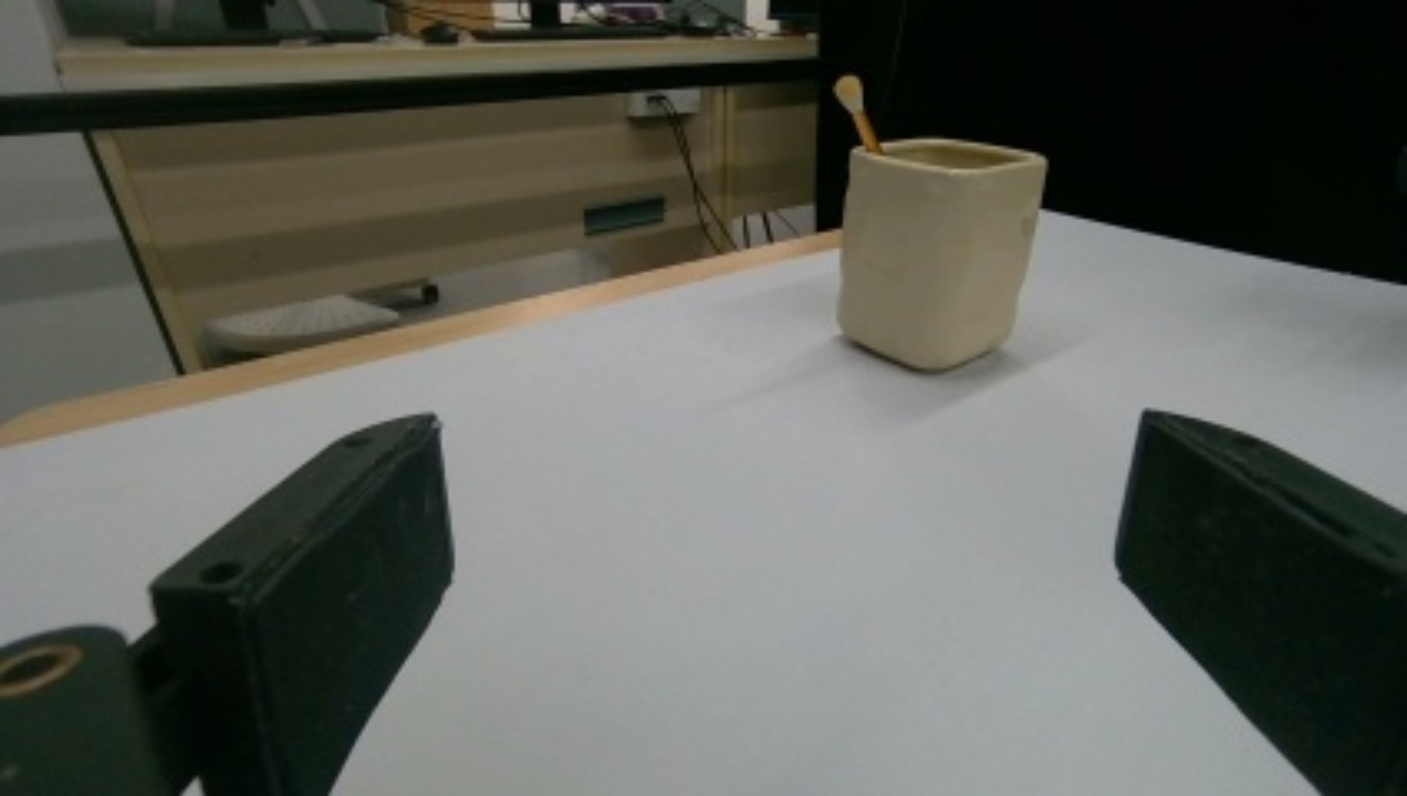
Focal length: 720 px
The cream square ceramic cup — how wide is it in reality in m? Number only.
0.097
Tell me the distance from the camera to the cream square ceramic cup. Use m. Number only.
0.337
